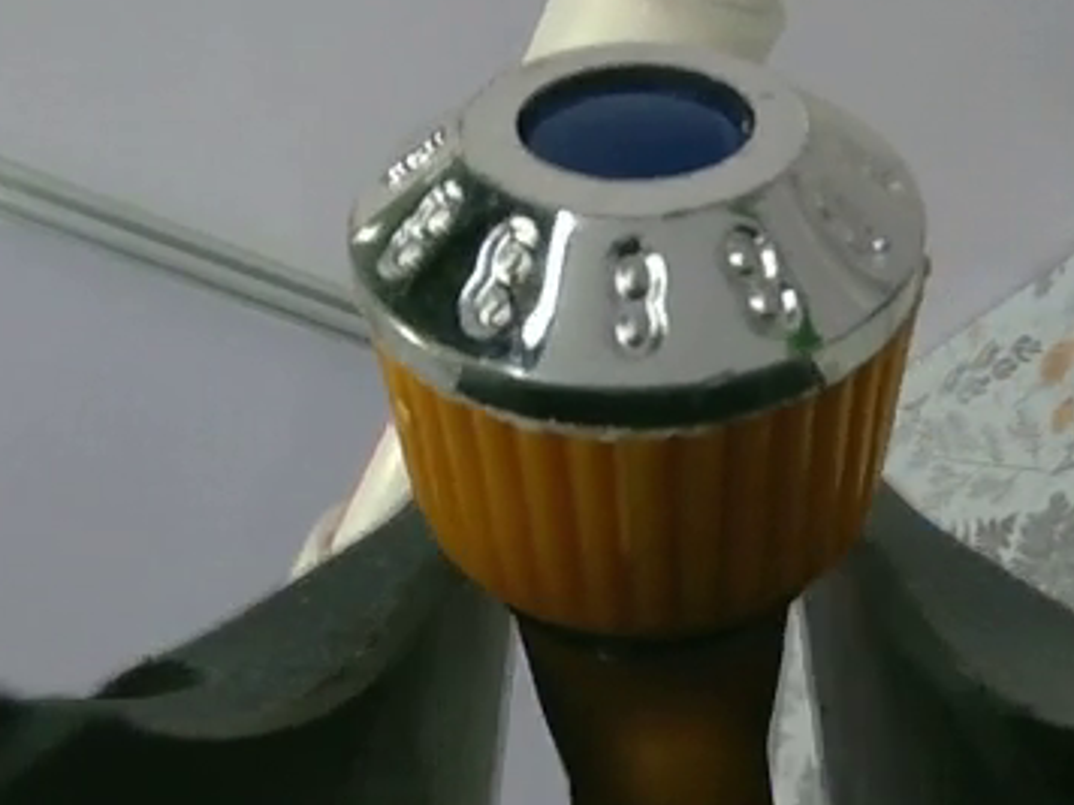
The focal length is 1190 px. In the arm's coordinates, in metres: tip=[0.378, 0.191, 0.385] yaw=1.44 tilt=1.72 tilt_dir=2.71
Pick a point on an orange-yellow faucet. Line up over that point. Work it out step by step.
Orange-yellow faucet: pixel (635, 450)
Going straight down, the gripper lands: right of the image
Gap right in the image ≈ 0.038 m (measured in the arm's xy plane; from this camera angle, the point appears left of the landing spot)
Gap up in the image ≈ -0.054 m
Image right, in the arm's axes = (cos(yaw), sin(yaw)) = (cos(1.44), sin(1.44)) = (0.130, 0.991)
Image up, in the arm's axes = (-sin(yaw), cos(yaw)) = (-0.991, 0.130)
Move = gap right * image right + gap up * image up = 0.038 * (0.130, 0.991) + (-0.054) * (-0.991, 0.130) = (0.058, 0.031) m
Target = tip + move = (0.378, 0.191) + (0.058, 0.031) = (0.436, 0.222) m
Length of the move = sqrt(0.058^2 + 0.031^2) = 0.066 m
Lined up before the move (within 0.02 m)? 0.066 >= 0.02, so no
